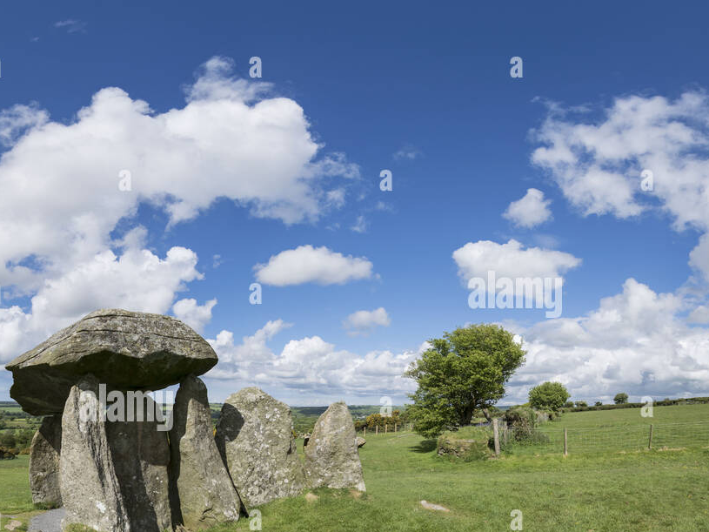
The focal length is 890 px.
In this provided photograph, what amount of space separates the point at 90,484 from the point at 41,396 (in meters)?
2.73

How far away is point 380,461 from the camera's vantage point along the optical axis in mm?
36154

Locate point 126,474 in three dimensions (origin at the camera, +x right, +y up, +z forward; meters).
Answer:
(-4.38, -4.00, 15.90)

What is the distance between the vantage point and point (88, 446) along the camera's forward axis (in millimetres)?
15420

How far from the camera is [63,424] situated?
1569cm

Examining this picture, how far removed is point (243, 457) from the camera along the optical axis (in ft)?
58.4

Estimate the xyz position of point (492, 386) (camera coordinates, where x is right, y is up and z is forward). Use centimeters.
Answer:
(643, -684, 4965)

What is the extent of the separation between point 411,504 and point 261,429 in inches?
131

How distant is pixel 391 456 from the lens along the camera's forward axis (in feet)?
131

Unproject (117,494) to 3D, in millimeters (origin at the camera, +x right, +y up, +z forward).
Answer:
(-4396, -4210, 15283)

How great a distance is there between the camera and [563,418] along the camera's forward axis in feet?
198

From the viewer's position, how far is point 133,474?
16.0 m

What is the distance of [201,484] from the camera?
16842 mm

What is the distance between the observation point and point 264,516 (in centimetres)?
1694
